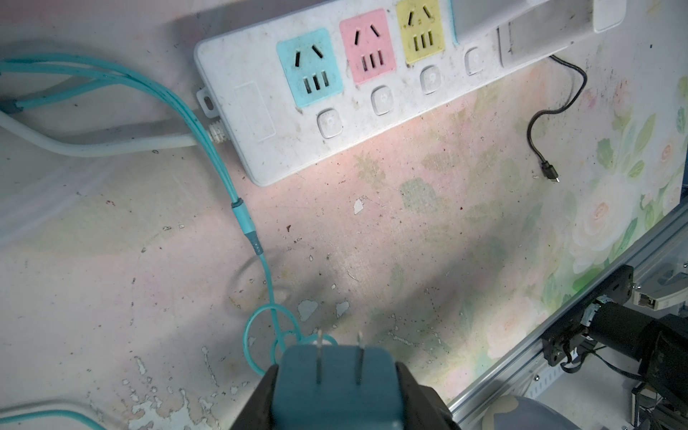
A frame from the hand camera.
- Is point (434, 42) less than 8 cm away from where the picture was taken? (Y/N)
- N.
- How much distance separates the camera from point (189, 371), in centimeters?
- Around 19.6 cm.
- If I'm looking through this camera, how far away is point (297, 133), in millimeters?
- 150 mm.
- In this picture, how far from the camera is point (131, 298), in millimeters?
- 169 mm from the camera.
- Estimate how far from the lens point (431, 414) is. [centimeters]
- 6.6 cm, roughly.
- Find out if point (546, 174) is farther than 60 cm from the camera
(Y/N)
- N.
